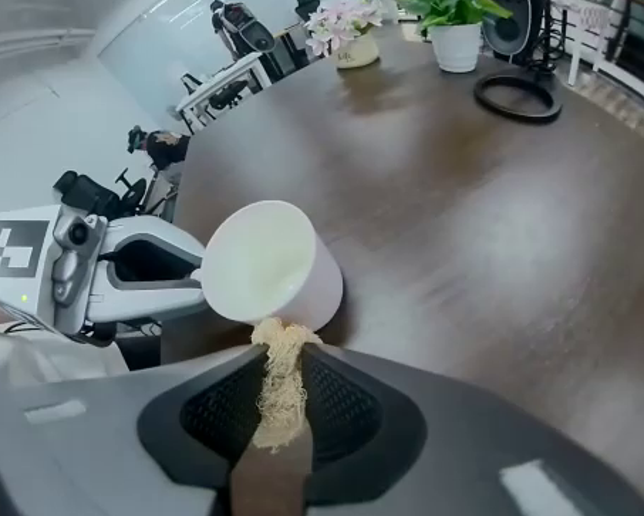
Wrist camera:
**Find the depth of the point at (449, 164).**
221 mm.

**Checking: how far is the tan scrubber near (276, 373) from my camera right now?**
103 mm.

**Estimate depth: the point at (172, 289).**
131 mm.

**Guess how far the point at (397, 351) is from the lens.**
160 mm.

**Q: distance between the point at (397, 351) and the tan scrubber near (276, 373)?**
100 mm.

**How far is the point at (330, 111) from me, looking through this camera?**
363 mm.

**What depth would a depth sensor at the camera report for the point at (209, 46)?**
2152 mm.

